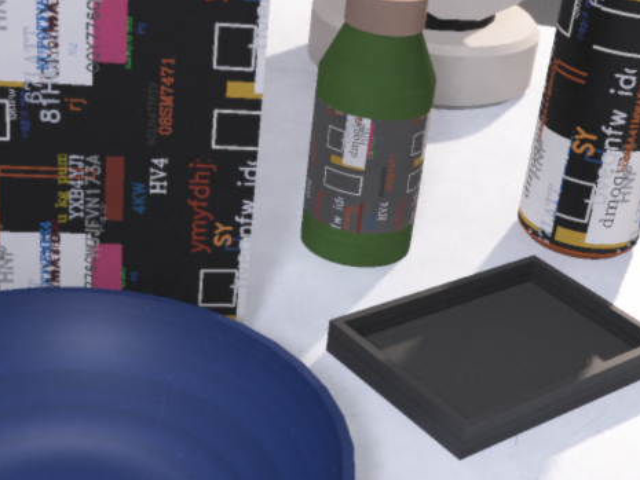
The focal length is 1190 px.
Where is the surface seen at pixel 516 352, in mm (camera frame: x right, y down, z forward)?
(70, 40, 416)

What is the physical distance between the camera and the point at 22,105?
34.9 centimetres

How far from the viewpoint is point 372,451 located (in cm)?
36.4

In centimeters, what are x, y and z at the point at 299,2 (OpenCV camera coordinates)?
(-1.3, -15.1, 75.8)

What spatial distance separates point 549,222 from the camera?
485 mm

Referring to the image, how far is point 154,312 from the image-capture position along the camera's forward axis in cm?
35.8

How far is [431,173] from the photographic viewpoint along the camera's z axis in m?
0.549

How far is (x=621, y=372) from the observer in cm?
40.2

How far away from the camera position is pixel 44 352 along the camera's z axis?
356 millimetres

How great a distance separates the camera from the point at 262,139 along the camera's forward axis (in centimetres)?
56.3

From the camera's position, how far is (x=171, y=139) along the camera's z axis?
36.1 centimetres
